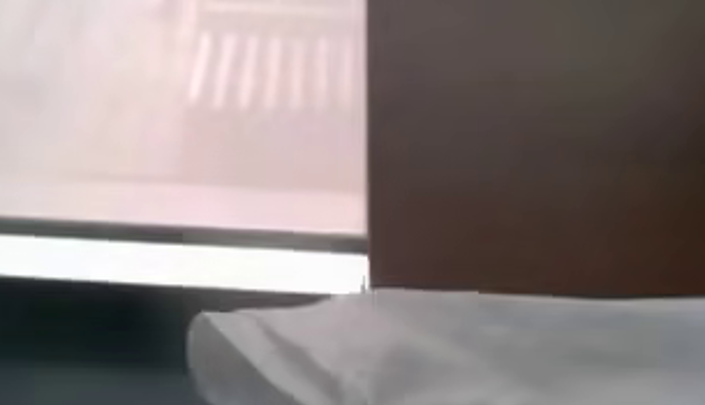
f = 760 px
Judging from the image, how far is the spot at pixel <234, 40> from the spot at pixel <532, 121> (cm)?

52.8 cm.

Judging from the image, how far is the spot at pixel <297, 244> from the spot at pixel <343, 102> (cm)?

30.7 cm.

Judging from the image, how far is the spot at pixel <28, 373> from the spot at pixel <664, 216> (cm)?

104.4 cm.

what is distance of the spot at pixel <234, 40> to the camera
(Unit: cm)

90.1 cm.

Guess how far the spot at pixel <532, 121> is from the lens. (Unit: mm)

453 mm.

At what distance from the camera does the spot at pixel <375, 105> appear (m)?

0.455 m.

